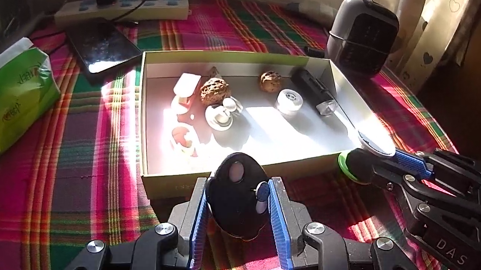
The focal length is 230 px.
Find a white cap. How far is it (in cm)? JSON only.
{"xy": [290, 100], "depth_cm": 24.1}
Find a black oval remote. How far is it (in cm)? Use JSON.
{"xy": [237, 195], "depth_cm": 11.0}
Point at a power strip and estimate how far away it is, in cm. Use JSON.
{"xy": [122, 6], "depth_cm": 32.6}
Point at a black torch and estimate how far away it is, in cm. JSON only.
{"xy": [316, 89], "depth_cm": 26.5}
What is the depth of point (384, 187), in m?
0.12
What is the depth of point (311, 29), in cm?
48.1
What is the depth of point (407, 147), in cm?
27.1
